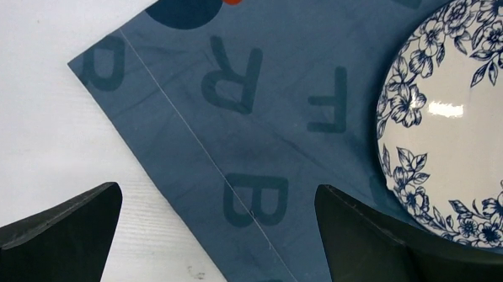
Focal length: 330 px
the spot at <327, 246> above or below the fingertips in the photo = below
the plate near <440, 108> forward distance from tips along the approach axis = 0.13 m
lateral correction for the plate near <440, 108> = right
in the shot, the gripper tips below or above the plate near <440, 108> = below
